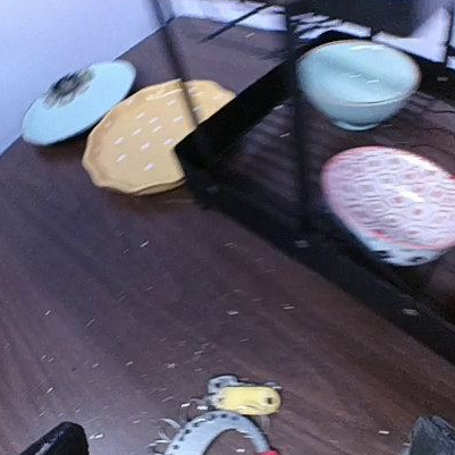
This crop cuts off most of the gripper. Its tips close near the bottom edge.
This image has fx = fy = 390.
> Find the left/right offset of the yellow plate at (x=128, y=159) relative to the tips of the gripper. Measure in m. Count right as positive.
-0.139
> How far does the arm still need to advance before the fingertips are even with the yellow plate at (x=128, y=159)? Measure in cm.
38.3
